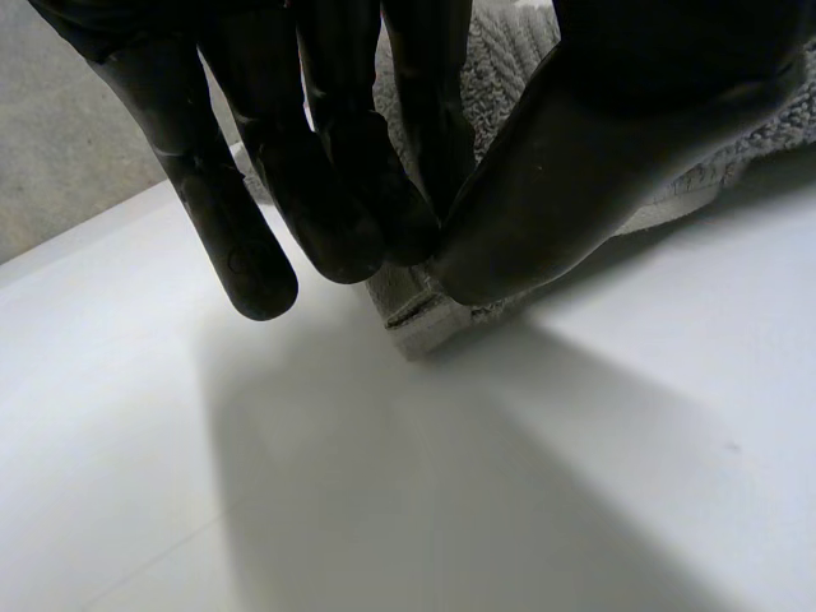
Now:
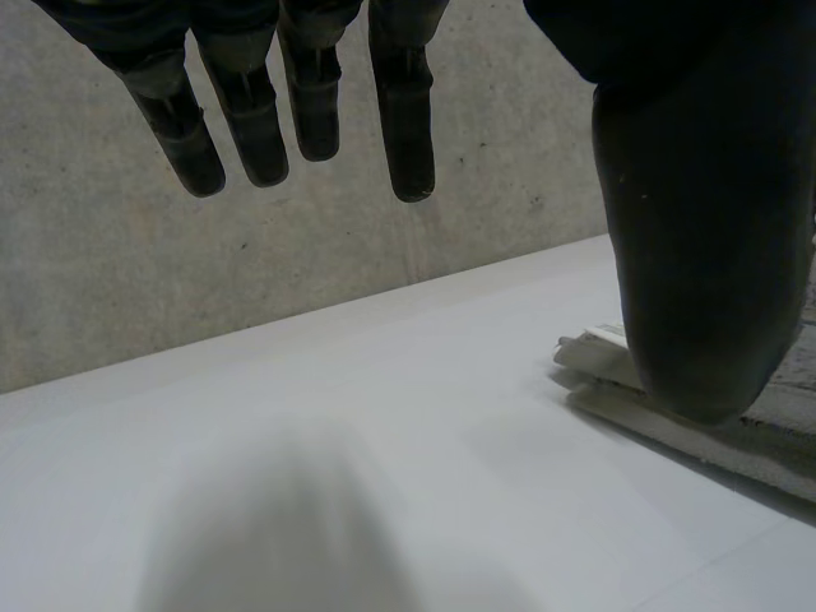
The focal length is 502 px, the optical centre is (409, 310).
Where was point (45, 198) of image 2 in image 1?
out of view
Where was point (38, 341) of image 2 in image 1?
[27, 196]
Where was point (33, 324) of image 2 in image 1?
[14, 178]
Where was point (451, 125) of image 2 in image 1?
out of view
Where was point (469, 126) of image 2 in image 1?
out of view
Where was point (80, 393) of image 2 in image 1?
[96, 230]
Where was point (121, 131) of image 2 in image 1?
out of view
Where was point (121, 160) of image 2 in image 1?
out of view
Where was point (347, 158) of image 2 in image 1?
out of view
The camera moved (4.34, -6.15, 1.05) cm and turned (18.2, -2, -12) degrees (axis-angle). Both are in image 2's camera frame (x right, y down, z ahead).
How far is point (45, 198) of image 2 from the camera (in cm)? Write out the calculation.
In image 1: out of view, so can't triangulate
Depth ~ 52.4 cm
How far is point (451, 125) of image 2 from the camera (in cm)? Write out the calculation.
In image 1: out of view, so can't triangulate
Depth ~ 67.5 cm
